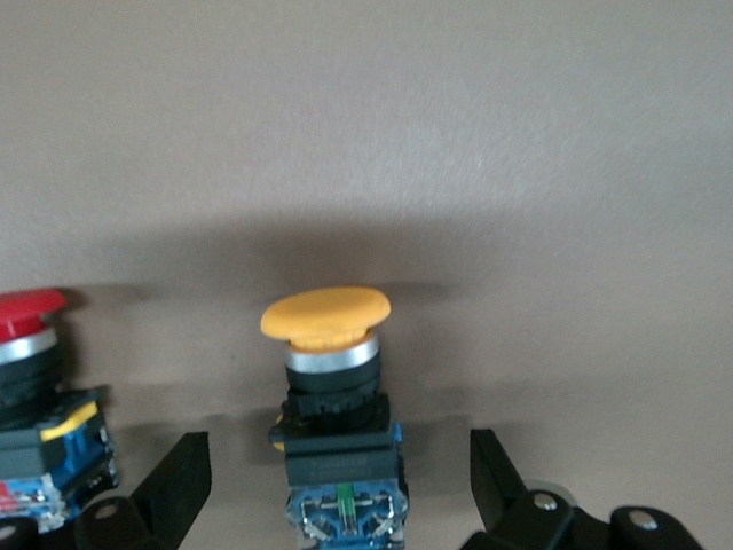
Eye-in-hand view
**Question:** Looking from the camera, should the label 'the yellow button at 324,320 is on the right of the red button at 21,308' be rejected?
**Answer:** no

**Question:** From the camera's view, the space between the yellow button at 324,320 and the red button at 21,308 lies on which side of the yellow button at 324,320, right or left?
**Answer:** left

